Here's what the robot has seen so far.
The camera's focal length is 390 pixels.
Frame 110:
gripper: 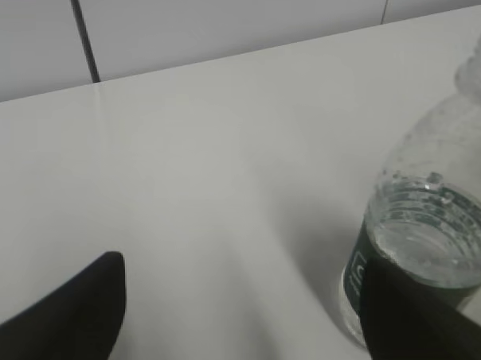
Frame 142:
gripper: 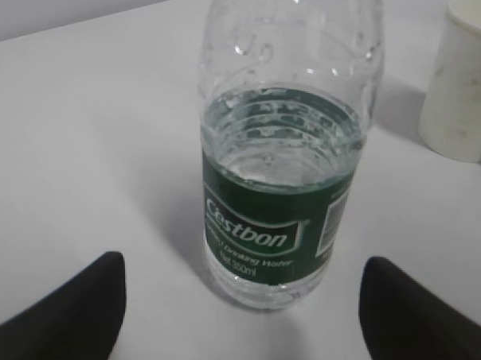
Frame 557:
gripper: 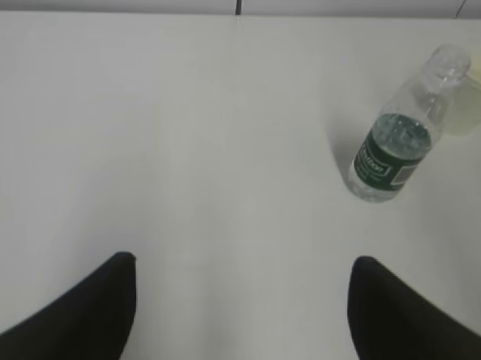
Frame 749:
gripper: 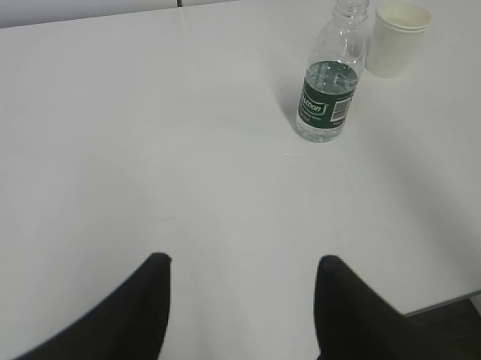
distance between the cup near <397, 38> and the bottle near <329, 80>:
16.7 cm
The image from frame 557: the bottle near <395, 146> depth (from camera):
35.7 cm
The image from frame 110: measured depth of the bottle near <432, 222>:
15.5 cm
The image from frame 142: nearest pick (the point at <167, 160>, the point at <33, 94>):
the point at <167, 160>
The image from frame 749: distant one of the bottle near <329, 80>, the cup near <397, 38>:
the cup
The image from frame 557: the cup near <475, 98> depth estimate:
45.1 cm
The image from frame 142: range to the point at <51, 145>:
26.1 cm
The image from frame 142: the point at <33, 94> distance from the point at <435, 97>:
29.0 cm
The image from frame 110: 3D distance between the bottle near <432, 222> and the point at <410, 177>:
1.9 cm
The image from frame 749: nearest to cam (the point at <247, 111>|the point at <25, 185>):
the point at <25, 185>
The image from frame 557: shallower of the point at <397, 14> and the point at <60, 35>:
the point at <60, 35>
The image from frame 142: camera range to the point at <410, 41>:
39.8 cm
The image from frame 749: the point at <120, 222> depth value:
39.7 cm
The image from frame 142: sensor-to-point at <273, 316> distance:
17.6 cm
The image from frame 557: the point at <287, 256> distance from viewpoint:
37.8 cm
